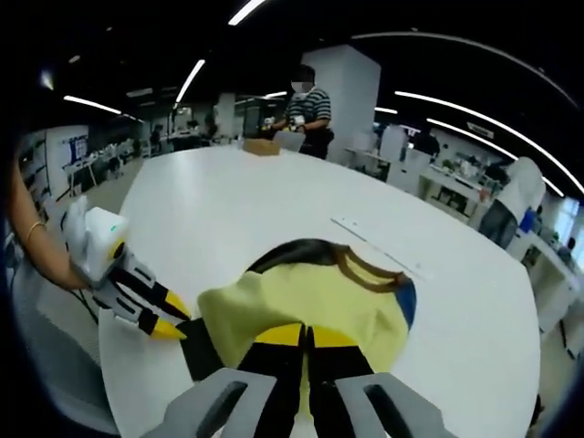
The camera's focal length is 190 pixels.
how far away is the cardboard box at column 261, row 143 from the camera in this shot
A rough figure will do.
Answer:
about 1164 mm
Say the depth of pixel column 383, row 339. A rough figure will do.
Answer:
about 208 mm
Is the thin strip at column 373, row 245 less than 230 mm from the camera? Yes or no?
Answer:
no
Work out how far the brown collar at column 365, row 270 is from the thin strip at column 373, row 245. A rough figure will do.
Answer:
about 117 mm
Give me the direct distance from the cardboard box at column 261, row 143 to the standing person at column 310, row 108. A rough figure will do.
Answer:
about 630 mm
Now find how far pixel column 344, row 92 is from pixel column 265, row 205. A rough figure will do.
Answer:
about 2839 mm
